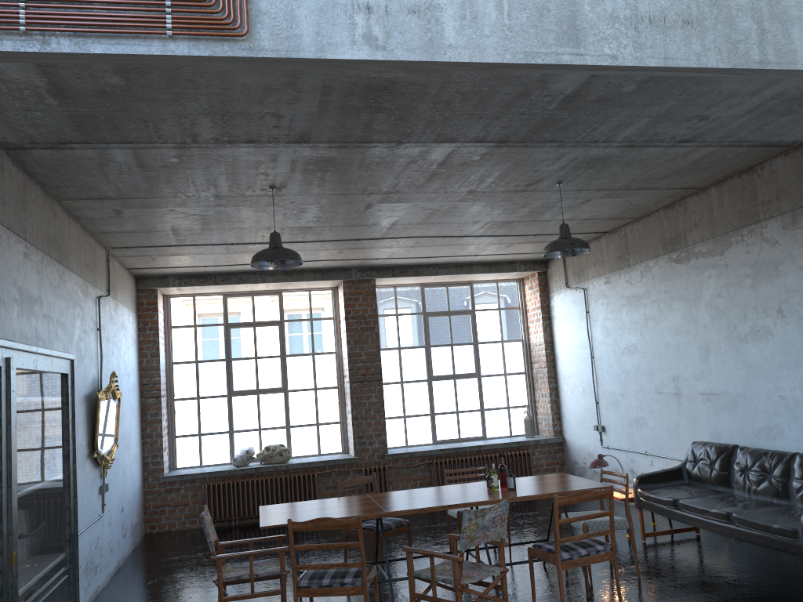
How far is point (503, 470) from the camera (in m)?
6.557
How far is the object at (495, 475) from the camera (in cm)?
652.9
